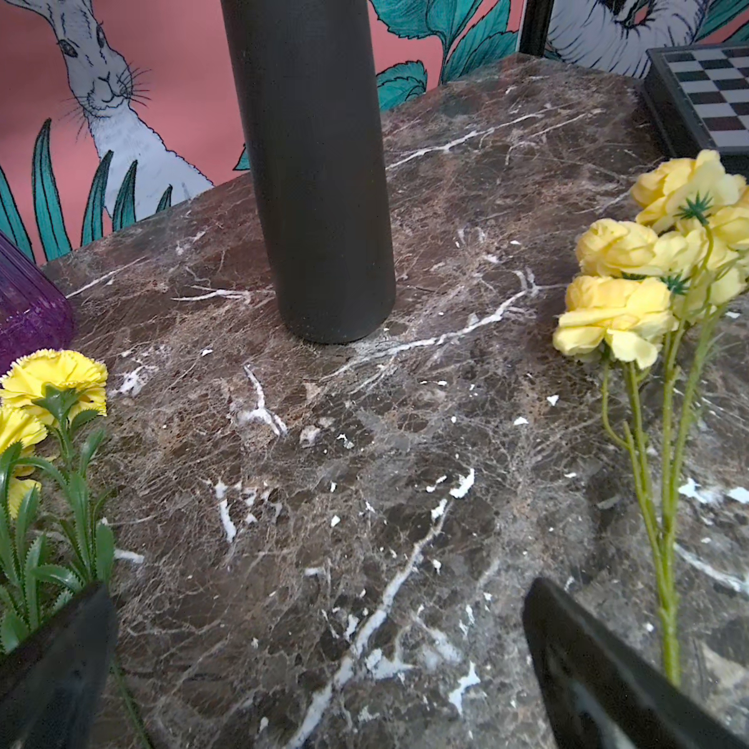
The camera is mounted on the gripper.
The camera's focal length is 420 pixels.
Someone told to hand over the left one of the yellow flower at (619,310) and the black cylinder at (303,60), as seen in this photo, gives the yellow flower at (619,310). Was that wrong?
yes

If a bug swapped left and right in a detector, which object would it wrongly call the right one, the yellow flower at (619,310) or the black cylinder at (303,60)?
the black cylinder

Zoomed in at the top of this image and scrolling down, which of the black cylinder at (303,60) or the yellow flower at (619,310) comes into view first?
the black cylinder

